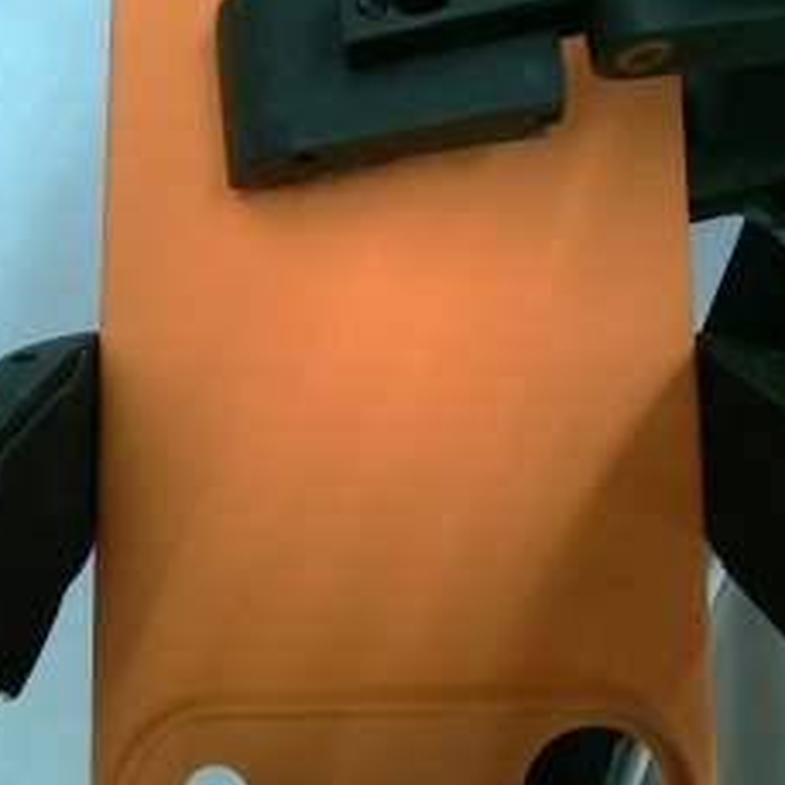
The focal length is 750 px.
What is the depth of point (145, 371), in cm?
8.6
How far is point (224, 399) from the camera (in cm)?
8.5
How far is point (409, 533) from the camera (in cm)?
8.5
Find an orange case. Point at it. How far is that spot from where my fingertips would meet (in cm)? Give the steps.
Where the fingertips would meet: at (412, 390), depth: about 11.2 cm
Orange case: at (402, 539), depth: about 8.5 cm
Ahead = object depth - fingertip depth = 8.5 - 11.2 = -2.7 cm
Right of the fingertips: about -0.3 cm
Down from the fingertips: about 1.7 cm
Total distance = sqrt(ahead^2 + right^2 + down^2) = sqrt((-2.7)^2 + (-0.3)^2 + 1.7^2) = 3.2 cm
